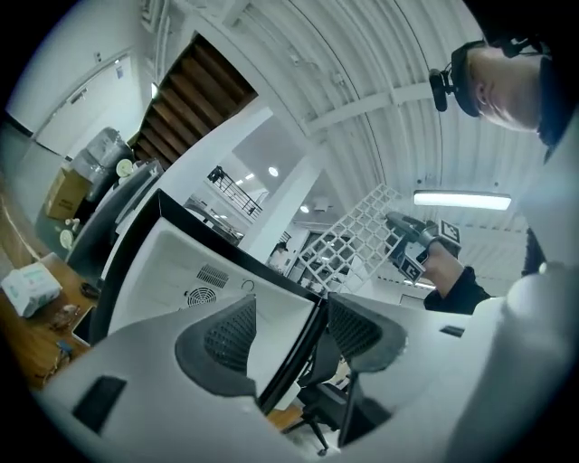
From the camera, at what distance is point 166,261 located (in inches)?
10.33

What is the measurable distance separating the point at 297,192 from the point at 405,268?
1.272 meters

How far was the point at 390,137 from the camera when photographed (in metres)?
1.166

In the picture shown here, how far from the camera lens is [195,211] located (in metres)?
1.213

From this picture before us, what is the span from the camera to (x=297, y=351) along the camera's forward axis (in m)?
0.307

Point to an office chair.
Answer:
(317, 399)

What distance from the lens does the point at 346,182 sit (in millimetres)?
2094

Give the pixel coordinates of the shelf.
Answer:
(353, 240)

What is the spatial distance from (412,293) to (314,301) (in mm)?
5658

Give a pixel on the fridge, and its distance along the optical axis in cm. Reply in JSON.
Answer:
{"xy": [182, 263], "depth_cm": 29.1}

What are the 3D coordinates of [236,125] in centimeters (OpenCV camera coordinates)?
(-55.4, -104.7, 112.1)

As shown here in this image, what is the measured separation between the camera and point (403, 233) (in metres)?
0.281

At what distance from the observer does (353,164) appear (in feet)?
5.767

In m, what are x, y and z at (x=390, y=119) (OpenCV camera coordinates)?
(1.033, -1.149, 1.007)

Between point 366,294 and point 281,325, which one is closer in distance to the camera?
point 281,325

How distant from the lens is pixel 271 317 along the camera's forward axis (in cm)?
38.3

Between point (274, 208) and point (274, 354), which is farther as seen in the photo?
point (274, 208)

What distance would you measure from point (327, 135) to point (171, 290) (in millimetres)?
2080

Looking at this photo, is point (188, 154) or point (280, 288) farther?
point (188, 154)

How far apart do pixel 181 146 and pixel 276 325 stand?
9.225 ft
